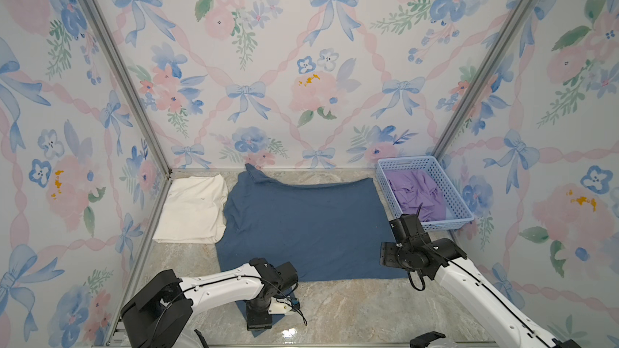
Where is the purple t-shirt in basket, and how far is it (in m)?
(413, 189), 1.131 m
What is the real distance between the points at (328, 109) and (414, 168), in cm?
48.8
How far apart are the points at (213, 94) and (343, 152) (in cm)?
58.7
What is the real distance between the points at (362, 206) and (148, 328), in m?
0.886
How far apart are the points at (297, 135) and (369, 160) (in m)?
0.355
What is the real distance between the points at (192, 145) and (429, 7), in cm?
95.0
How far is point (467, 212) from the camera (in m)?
1.005
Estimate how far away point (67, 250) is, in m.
0.681
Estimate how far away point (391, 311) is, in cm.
85.0
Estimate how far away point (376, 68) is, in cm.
92.0
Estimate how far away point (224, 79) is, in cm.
94.4
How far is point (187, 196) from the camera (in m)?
1.116
